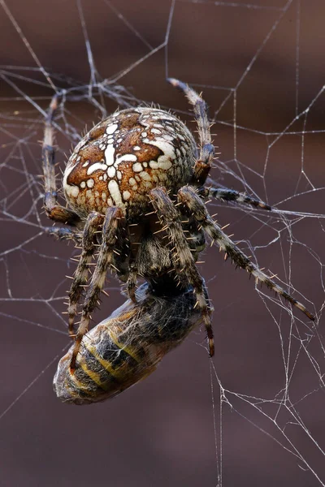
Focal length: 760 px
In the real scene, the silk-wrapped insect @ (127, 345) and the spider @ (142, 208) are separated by 10 millimeters, point to point.
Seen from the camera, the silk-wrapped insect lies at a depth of 57 millimeters.
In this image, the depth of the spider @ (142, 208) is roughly 57 millimeters.
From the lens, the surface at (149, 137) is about 58 millimeters away.
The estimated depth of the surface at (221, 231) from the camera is 57 millimeters.
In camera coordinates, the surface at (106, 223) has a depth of 55 millimeters.
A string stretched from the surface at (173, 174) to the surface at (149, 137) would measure 3 millimeters.
